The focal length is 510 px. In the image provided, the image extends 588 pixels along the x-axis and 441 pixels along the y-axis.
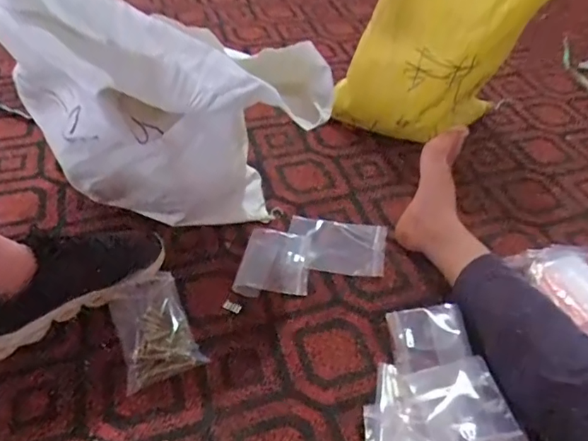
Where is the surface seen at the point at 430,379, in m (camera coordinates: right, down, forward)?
(0.159, 0.186, 0.596)

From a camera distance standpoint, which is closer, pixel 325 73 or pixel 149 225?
pixel 325 73

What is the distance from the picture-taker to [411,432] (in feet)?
1.82

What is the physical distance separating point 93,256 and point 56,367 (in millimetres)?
150

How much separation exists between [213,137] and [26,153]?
15.49 inches

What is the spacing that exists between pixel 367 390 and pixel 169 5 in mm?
1183

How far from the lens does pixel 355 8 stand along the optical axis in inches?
55.10

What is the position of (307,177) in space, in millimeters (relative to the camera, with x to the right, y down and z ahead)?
(25, -80, 947)

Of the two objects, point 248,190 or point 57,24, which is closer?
point 57,24

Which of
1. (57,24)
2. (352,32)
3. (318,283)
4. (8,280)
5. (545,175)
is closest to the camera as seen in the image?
(57,24)

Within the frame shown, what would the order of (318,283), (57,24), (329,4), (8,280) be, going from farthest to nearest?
1. (329,4)
2. (318,283)
3. (8,280)
4. (57,24)

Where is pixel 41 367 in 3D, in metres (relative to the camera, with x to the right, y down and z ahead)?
(-0.305, 0.177, 0.619)

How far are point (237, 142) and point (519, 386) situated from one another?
481mm

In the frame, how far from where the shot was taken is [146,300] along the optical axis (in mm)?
664

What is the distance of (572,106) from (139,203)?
0.96 m

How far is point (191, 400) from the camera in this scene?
0.59 metres

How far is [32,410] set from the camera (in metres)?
0.58

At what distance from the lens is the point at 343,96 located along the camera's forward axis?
3.554 ft

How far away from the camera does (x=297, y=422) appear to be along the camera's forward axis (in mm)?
582

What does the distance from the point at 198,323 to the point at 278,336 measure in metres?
0.10

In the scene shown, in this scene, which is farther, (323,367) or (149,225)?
(149,225)

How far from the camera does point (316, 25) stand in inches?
52.02

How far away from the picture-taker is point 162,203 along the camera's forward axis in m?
0.74
